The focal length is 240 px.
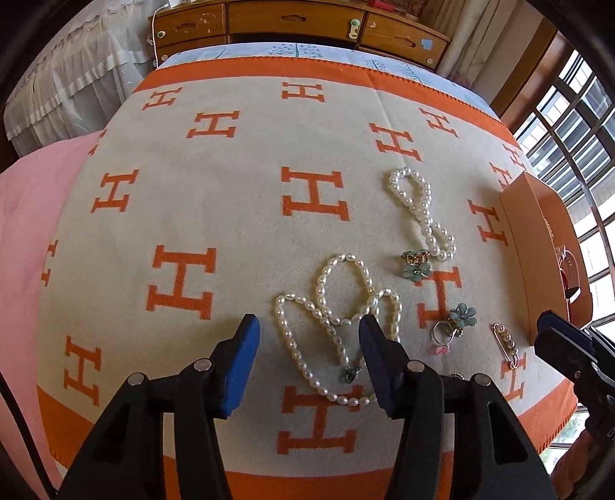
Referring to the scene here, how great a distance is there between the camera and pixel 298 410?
0.372ft

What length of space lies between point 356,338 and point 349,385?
2.9cm

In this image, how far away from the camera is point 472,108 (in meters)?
0.277

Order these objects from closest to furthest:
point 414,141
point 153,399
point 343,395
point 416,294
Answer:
1. point 153,399
2. point 343,395
3. point 416,294
4. point 414,141

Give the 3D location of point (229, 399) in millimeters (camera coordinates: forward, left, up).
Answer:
(66, 25, -46)

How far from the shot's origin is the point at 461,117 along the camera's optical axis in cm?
25.0

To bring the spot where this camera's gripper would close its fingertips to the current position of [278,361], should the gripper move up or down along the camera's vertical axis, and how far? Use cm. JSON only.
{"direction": "down", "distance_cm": 2.1}

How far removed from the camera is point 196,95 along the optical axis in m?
0.200

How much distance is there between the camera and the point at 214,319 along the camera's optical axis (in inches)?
4.97

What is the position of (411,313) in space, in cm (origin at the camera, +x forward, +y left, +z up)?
(13.9, -6.8, -3.4)

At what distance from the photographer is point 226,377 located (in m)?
0.071

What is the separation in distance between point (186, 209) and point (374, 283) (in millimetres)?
137

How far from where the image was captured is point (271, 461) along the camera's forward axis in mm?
100

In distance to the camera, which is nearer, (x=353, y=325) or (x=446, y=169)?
(x=353, y=325)

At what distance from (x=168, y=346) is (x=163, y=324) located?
0.55 inches

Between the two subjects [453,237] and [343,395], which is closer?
[343,395]

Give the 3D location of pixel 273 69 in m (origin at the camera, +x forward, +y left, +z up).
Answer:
(0.232, 0.042, 0.250)

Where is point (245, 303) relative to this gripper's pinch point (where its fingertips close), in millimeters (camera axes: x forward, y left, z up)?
(1, 35, 10)

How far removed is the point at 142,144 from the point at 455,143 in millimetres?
343

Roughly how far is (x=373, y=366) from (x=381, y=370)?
0.035 feet

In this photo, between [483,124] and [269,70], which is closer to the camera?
[269,70]

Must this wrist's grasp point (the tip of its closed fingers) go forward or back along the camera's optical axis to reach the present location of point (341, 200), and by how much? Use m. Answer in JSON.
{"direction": "forward", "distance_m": 0.033}

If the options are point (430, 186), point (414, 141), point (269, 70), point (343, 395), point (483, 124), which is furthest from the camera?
point (483, 124)

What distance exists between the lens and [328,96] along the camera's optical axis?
21.4 centimetres

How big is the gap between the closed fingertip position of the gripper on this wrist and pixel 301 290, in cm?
1.9

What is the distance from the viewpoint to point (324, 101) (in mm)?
208

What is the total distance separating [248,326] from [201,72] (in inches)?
13.20
